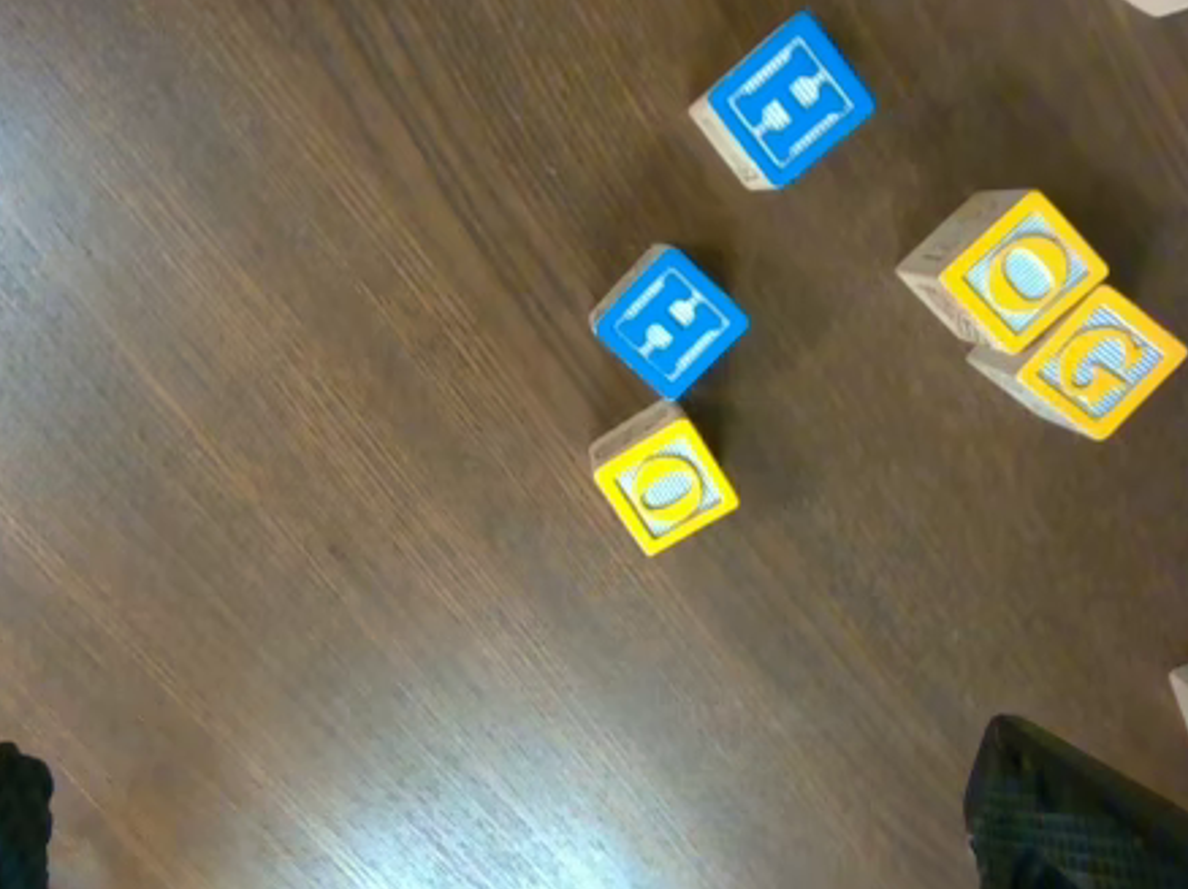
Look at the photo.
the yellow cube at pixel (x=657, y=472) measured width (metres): 0.031
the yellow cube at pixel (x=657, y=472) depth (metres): 0.245
